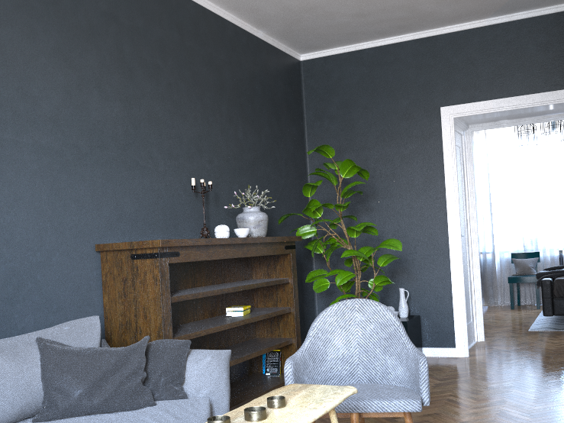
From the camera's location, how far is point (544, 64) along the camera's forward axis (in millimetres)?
5896

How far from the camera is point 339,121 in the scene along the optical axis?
668 cm

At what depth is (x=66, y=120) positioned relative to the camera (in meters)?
3.73

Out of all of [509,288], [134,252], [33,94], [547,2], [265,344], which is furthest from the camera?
[509,288]

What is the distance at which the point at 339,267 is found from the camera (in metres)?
6.64

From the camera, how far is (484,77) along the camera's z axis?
20.0 feet

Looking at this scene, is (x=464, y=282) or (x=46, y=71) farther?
(x=464, y=282)

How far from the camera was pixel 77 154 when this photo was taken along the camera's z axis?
12.4ft

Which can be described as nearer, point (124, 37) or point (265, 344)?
point (124, 37)

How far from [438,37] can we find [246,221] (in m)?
2.71

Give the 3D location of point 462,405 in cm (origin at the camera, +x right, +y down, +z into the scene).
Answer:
(117, 125, 434)

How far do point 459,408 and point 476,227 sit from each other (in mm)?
3077

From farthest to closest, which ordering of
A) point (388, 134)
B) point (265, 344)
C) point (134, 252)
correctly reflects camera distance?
point (388, 134) → point (265, 344) → point (134, 252)

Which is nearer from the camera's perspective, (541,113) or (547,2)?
(547,2)

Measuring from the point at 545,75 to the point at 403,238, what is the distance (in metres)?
1.88

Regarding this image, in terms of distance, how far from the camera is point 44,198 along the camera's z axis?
3.53 metres

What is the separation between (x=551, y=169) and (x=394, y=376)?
7.86m

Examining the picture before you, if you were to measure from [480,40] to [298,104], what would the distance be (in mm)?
1781

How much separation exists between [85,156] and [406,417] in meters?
2.24

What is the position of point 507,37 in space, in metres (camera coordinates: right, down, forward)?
(1.98, -1.52, 6.03)

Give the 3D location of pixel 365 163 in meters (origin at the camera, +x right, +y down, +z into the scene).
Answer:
(0.80, -0.46, 6.56)

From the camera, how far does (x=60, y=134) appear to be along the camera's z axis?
3.68 meters

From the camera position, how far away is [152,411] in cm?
292
